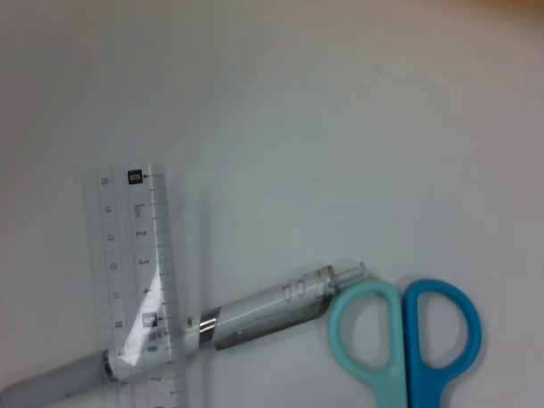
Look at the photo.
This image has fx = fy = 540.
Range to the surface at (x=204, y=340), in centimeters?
19.0 centimetres.
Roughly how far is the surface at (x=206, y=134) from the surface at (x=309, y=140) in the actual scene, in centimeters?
4.1 centimetres.
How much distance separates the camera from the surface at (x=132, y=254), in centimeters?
19.1 centimetres.
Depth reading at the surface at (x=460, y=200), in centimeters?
20.2 centimetres.
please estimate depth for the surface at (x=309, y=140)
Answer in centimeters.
21.1 centimetres.
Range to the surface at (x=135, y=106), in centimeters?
21.9 centimetres.
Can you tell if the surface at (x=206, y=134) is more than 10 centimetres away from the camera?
Yes.
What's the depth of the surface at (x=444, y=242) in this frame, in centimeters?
19.9 centimetres.
